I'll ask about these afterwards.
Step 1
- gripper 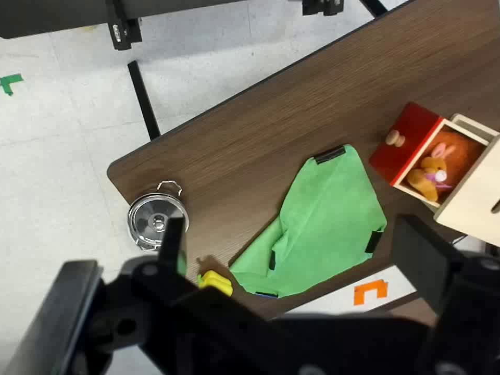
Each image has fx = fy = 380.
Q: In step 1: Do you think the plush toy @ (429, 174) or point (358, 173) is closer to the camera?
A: plush toy @ (429, 174)
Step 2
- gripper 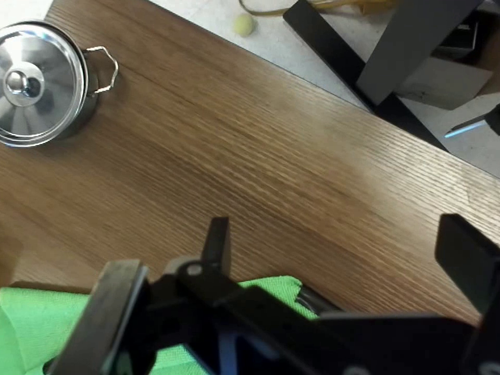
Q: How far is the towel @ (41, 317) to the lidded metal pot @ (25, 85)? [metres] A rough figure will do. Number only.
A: 0.20
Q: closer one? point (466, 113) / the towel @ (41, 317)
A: towel @ (41, 317)
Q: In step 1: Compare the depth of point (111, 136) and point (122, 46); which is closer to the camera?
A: point (122, 46)
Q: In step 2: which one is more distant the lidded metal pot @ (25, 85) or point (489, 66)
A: point (489, 66)
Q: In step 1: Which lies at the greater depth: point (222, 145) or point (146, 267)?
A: point (222, 145)
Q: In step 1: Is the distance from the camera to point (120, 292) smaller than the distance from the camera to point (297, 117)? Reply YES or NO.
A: YES
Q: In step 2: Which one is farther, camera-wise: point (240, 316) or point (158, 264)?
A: point (158, 264)
